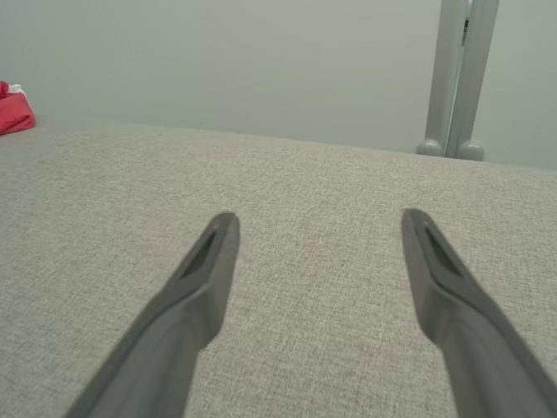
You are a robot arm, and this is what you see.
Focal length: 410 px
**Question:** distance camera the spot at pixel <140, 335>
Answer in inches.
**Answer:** 2.9

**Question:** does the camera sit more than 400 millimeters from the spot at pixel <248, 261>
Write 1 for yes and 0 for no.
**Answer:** 0

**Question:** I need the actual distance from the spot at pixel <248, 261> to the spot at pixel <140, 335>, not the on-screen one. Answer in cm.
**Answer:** 16.2

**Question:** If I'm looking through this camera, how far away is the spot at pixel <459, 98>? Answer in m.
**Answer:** 0.601

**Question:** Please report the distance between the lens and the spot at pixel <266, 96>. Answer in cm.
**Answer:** 70.9

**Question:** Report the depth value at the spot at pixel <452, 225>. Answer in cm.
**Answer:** 25.2

